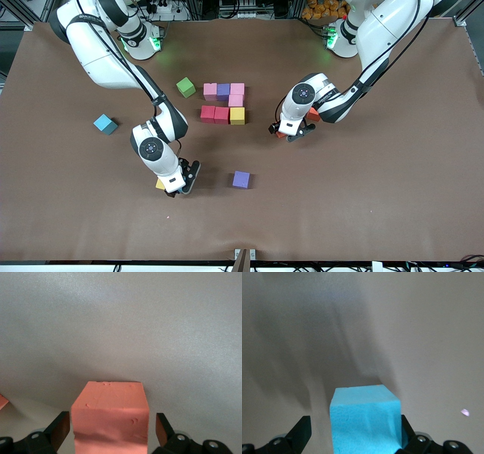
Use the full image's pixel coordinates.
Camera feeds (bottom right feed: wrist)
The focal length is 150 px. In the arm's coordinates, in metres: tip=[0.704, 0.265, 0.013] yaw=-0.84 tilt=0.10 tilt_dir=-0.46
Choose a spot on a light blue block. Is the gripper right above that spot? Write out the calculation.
Light blue block: at (365, 420)
Where the gripper would land: (354, 417)
Gap right in the picture ≈ 0.007 m
Gap up in the picture ≈ 0.019 m (as if seen from straight overhead; perspective puts the point's pixel below the landing spot)
Picture right, in the arm's axes = (cos(yaw), sin(yaw)) = (cos(-0.84), sin(-0.84)) = (0.667, -0.745)
Picture up, in the arm's axes = (-sin(yaw), cos(yaw)) = (0.745, 0.667)
Move = gap right × picture right + gap up × picture up = 0.007 × (0.667, -0.745) + 0.019 × (0.745, 0.667) = (0.019, 0.007) m
Goal = tip + move = (0.704, 0.265) + (0.019, 0.007) = (0.723, 0.272) m
Length of the move = √(0.019² + 0.007²) = 0.02025 m
Lined up (within 0.02 m)? 0.02025 ≥ 0.02, so no
